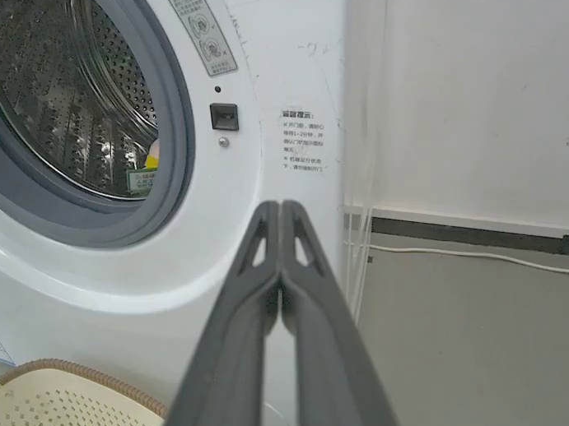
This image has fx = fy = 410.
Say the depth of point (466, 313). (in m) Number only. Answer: 0.743
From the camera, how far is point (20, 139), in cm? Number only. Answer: 53.0
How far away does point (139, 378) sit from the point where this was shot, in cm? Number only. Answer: 53.2
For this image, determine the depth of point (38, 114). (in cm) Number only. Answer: 52.0
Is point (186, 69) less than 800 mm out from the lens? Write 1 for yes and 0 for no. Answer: 1
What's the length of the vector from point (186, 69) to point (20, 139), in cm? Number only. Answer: 34.1
